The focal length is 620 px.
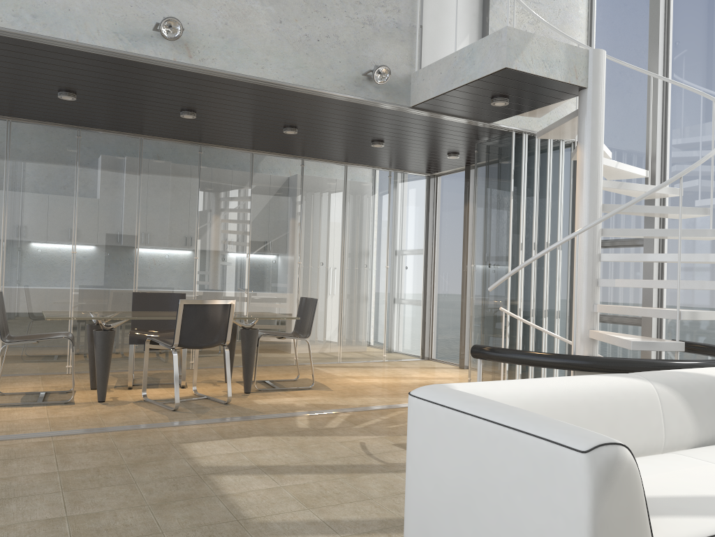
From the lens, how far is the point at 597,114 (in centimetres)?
486

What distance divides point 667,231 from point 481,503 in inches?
139

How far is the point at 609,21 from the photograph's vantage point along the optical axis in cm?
646

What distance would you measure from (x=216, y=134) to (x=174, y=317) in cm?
237

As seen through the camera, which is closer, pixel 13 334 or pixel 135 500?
pixel 135 500

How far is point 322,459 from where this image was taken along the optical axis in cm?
387

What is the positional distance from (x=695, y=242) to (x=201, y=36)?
179 inches

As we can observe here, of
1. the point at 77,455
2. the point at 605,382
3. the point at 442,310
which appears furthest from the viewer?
the point at 442,310

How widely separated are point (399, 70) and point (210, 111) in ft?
6.07

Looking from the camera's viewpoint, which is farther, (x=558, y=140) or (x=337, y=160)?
(x=337, y=160)

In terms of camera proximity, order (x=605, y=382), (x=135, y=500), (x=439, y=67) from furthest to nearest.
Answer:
(x=439, y=67), (x=135, y=500), (x=605, y=382)

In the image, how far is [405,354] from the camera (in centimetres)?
883

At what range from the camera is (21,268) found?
258 inches

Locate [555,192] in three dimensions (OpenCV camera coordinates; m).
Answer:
(2.10, -0.80, 6.57)

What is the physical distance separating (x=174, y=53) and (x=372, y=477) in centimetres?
330

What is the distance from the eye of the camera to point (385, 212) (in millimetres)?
8644

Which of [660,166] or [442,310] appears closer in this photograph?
[660,166]

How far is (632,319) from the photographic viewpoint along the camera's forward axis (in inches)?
238

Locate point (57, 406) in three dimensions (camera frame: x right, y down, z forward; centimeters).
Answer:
(-248, 114, 512)

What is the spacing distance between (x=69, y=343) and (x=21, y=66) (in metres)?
3.09

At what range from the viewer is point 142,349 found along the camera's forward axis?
7.13 meters

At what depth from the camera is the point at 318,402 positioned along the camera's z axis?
223 inches

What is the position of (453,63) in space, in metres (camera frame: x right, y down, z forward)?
(0.78, -1.66, 5.03)
